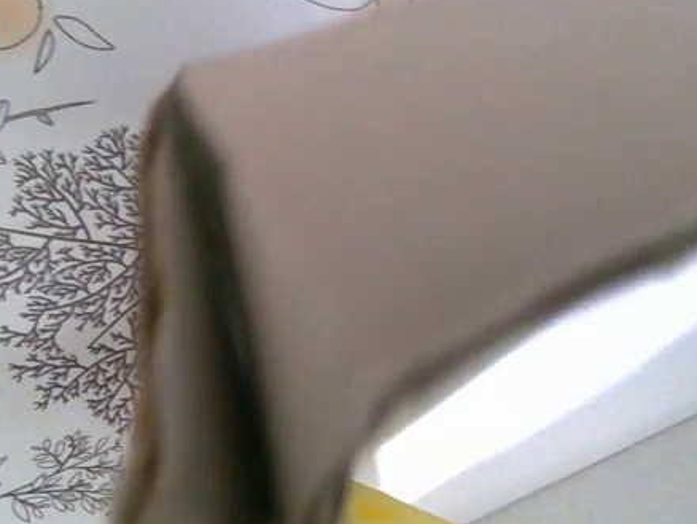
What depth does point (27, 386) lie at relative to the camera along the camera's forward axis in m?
0.112

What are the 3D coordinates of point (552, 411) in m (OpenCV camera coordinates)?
(0.045, 0.033, 0.141)

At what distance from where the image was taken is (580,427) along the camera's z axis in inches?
5.69

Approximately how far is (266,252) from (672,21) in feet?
0.332

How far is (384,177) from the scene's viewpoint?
0.393ft

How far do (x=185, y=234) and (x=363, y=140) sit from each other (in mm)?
39

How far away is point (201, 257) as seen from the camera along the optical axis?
0.380 ft

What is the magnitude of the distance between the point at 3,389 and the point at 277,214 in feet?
0.202

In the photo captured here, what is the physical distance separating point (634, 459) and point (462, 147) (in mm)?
89

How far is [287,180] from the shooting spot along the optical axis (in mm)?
117

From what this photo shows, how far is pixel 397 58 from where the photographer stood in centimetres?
12.7

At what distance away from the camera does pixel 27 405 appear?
112 mm

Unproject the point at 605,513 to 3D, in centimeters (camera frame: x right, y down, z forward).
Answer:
(6.1, 6.0, 15.1)

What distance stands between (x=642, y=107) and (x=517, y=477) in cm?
8.4

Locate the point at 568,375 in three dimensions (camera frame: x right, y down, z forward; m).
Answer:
(0.048, 0.025, 0.140)

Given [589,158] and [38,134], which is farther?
[589,158]

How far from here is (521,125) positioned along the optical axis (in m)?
0.127

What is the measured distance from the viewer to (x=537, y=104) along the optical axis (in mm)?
129

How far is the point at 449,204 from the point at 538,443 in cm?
6.0
